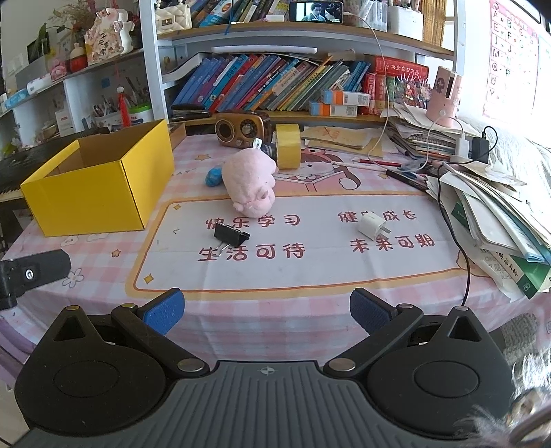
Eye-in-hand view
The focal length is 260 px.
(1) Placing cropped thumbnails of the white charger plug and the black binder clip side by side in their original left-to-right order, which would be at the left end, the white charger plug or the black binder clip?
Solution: The black binder clip.
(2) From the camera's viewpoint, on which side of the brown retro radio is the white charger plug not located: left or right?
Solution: Left.
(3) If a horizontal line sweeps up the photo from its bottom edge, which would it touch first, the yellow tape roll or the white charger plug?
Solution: The white charger plug.
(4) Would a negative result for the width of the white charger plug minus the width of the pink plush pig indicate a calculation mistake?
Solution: No.
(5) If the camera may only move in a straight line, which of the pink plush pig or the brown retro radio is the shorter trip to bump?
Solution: The pink plush pig.
